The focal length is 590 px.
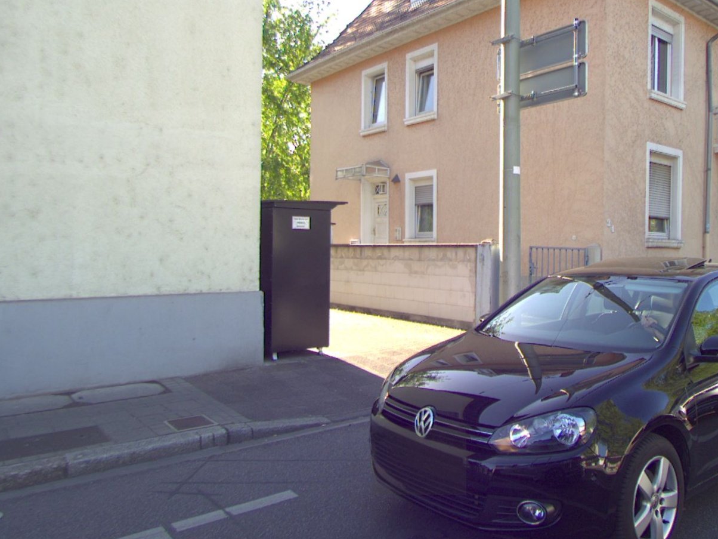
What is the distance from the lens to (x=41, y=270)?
604 cm

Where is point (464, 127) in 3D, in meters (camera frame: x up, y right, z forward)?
(3.49, 2.73, 14.88)

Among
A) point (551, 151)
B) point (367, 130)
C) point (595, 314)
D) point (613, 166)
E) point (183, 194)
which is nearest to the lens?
point (595, 314)

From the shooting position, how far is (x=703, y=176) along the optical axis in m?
14.2

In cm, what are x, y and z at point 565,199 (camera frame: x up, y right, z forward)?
(146, 450, 1247)

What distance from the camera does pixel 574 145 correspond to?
1225 cm

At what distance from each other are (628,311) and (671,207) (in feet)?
34.4

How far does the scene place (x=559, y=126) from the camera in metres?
12.6

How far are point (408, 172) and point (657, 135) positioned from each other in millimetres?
6630

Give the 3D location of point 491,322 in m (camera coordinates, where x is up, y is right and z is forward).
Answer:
(-0.37, 0.98, 4.29)

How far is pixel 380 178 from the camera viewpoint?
18204 mm

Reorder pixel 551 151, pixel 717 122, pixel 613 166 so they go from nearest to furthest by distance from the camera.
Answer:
pixel 613 166
pixel 551 151
pixel 717 122

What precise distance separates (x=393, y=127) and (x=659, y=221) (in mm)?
7717

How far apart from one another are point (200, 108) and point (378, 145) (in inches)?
450

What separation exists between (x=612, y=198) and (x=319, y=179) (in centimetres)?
1114

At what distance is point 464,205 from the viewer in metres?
14.9

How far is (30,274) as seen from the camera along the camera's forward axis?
599 centimetres

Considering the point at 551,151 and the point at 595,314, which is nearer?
the point at 595,314

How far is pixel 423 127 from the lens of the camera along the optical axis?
53.1 feet

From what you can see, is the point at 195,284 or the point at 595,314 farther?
the point at 195,284

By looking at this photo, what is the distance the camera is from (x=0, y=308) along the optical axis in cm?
580

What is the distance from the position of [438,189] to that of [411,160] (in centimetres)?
143

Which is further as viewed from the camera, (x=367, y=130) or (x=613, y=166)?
(x=367, y=130)
